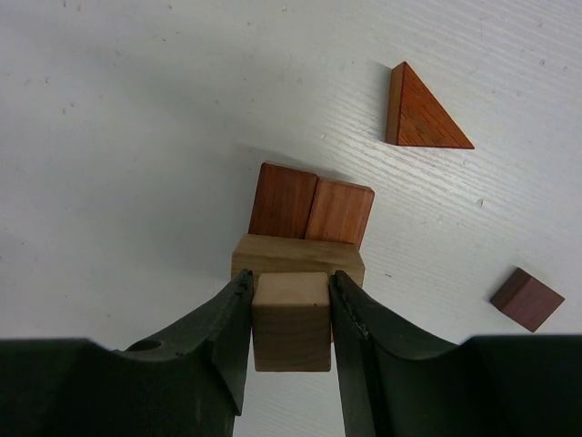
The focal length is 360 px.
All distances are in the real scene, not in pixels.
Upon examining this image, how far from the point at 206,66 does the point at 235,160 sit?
55 millimetres

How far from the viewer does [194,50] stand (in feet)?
0.66

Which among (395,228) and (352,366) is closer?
(352,366)

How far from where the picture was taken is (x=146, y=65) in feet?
0.67

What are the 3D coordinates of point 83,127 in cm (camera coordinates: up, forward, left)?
(5.7, 21.5, 12.9)

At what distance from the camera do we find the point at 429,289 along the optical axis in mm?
237

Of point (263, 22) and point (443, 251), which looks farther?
point (443, 251)

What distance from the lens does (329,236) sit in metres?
0.18

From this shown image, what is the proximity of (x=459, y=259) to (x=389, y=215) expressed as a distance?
5.6 centimetres

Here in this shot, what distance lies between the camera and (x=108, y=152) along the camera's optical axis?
219 mm

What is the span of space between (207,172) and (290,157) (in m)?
0.05

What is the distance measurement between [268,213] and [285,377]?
14.0cm

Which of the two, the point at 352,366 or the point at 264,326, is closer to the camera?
the point at 352,366

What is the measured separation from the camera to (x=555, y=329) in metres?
0.24

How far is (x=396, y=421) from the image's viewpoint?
0.199 feet

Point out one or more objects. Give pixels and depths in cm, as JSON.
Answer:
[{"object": "tower", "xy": [311, 212], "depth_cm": 18.2}]

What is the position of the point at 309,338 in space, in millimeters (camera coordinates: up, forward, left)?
(-42, 128, -5)

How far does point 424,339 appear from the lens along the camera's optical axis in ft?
0.25
